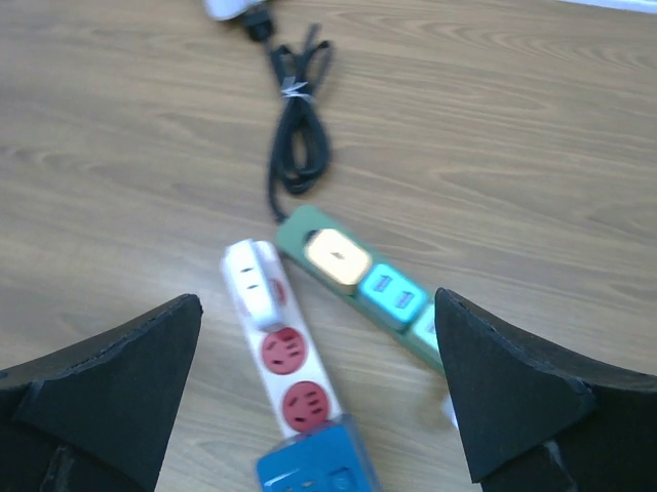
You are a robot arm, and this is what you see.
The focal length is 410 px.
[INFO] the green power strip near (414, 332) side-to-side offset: right: 6.1 cm
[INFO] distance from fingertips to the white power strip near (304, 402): 17.7 cm
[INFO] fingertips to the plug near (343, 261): 13.3 cm
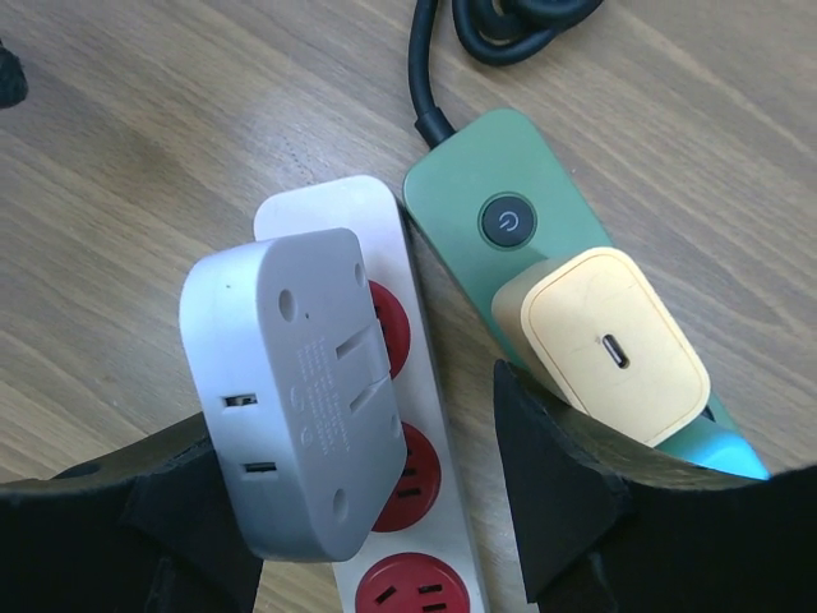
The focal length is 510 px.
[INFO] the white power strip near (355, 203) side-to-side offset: left: 1.2 cm
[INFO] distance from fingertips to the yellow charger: 6.2 cm
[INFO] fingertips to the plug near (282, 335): 6.4 cm
